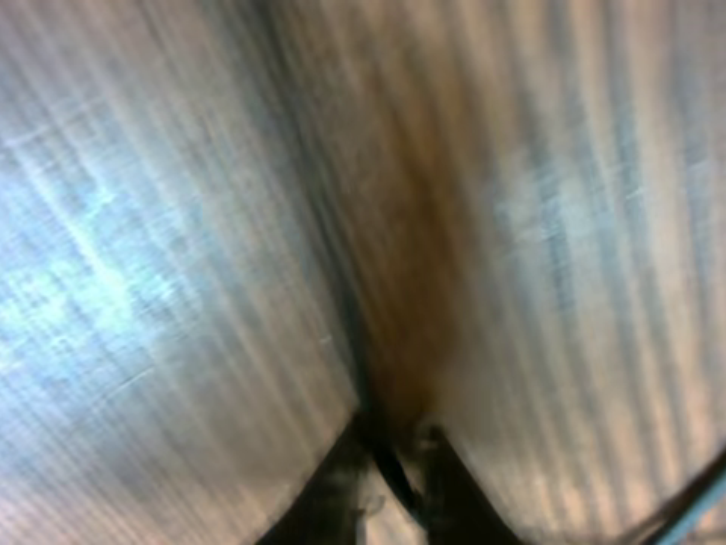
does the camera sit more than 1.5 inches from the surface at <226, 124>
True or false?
True.
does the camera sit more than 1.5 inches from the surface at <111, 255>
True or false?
True.
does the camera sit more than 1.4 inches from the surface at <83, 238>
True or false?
True.
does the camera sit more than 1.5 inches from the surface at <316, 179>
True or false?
True.
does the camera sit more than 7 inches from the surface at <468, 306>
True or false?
False.
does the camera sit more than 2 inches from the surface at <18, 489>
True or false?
True.
